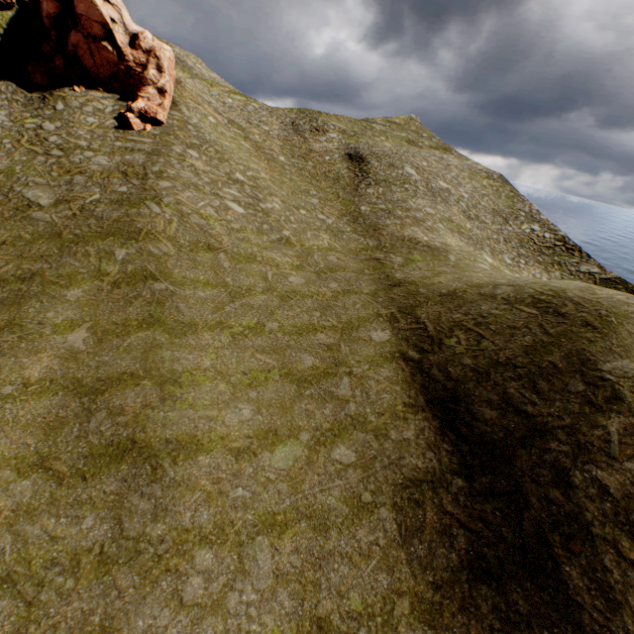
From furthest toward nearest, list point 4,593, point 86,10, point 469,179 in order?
1. point 469,179
2. point 86,10
3. point 4,593

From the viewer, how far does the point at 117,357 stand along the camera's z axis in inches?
564

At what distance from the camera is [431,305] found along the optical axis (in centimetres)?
1906

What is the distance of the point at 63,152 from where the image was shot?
22359 millimetres

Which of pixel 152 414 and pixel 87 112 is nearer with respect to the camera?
pixel 152 414

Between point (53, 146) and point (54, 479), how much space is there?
912 inches

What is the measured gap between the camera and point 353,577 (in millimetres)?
11148

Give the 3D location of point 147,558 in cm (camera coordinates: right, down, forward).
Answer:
(-551, 782, 1027)

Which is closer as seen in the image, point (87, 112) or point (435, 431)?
point (435, 431)

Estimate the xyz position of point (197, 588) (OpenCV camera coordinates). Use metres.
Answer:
(-3.82, 8.70, 10.14)

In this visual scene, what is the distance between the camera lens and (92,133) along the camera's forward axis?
79.6 ft

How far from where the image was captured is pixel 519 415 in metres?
13.1

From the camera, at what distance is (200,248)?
65.9 feet

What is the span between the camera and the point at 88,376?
44.6ft

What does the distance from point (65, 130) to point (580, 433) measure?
36.2 metres

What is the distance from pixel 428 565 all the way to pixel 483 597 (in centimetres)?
184

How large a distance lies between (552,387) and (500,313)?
4.59 m

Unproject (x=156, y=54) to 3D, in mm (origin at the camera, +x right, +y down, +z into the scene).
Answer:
(-14124, -22989, 27812)

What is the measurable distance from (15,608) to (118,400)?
20.8 ft

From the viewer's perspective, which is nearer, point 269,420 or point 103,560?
point 103,560

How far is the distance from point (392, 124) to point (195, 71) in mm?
45343

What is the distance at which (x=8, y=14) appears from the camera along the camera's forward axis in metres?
25.7

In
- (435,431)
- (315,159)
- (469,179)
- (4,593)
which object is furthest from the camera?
(469,179)
